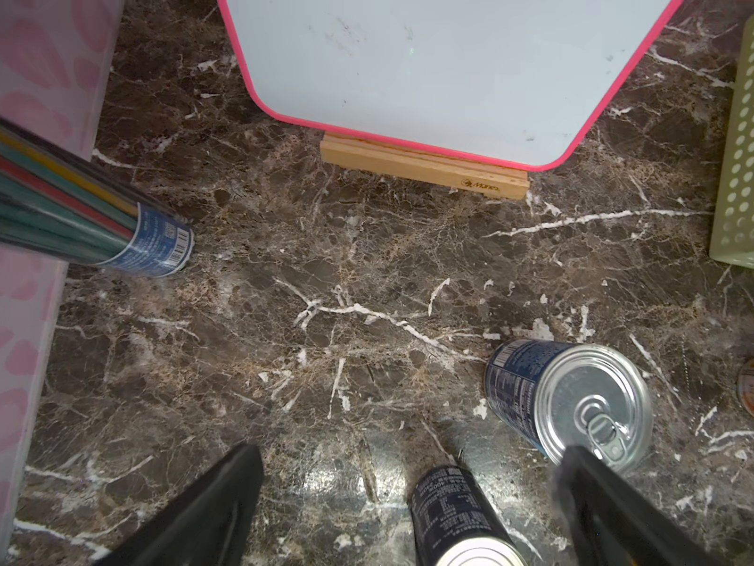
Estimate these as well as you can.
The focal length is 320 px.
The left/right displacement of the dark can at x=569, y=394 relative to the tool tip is 111 millimeters to the right.
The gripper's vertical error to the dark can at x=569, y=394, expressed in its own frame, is 77 millimeters down.
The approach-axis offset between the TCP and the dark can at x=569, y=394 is 101 millimeters.
